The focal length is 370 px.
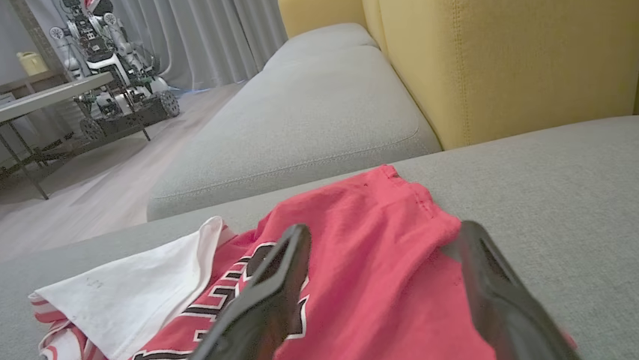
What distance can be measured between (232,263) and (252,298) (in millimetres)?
222

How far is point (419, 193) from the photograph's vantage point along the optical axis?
316 millimetres

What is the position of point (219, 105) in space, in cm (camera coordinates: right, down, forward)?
(-66.7, -50.8, 262.8)

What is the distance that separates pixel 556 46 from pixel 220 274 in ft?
1.589

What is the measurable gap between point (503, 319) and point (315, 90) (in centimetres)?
83.9

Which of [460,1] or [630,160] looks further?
[460,1]

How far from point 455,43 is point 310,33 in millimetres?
1851

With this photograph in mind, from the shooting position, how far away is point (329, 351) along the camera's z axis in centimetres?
21.6

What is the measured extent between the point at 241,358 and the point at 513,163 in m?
0.358

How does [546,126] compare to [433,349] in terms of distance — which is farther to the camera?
[546,126]

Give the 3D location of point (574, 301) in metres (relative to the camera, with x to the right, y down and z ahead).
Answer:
(0.155, 0.075, 0.205)

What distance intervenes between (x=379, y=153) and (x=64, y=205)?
5.480ft

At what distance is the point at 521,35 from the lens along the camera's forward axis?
0.447 m

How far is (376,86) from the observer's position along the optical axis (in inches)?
32.30

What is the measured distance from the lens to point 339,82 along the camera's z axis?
2.899 feet

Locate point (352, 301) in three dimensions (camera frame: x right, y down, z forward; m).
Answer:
(0.022, 0.078, 0.239)

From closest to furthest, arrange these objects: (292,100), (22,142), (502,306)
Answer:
(502,306) → (292,100) → (22,142)

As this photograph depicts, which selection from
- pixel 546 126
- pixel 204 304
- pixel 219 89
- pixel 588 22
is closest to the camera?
pixel 204 304

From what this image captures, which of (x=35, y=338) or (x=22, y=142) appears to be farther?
(x=22, y=142)

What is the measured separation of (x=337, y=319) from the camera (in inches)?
9.09

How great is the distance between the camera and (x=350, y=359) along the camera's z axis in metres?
0.200

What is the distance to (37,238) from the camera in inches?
60.44

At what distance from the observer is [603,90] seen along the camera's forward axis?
0.461m
